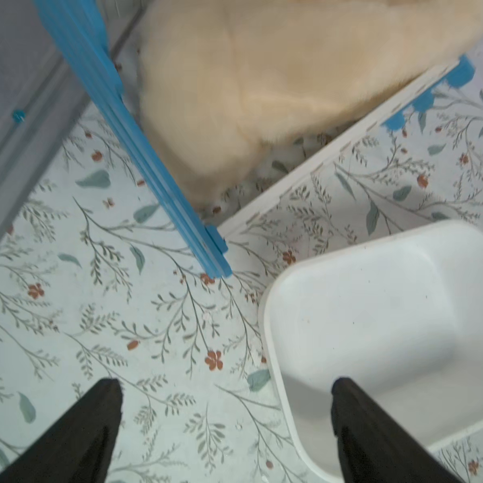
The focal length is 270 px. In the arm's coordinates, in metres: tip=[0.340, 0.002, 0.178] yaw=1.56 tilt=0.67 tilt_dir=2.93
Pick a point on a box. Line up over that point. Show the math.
Box: pixel (406, 300)
Going straight down, the gripper lands at: (204, 329)
Gap right in the image ~ 0.224 m
Gap up in the image ~ 0.024 m
Image right, in the arm's axes = (cos(yaw), sin(yaw)) = (cos(1.56), sin(1.56)) = (0.011, 1.000)
Image up, in the arm's axes = (-sin(yaw), cos(yaw)) = (-1.000, 0.011)
Move = gap right * image right + gap up * image up = 0.224 * (0.011, 1.000) + 0.024 * (-1.000, 0.011) = (-0.022, 0.224) m
Goal = tip + move = (0.340, 0.002) + (-0.022, 0.224) = (0.318, 0.226) m
Distance to move = sqrt((-0.022)**2 + 0.224**2) = 0.225 m
Already lined up (within 0.02 m)? 0.225 >= 0.02, so no
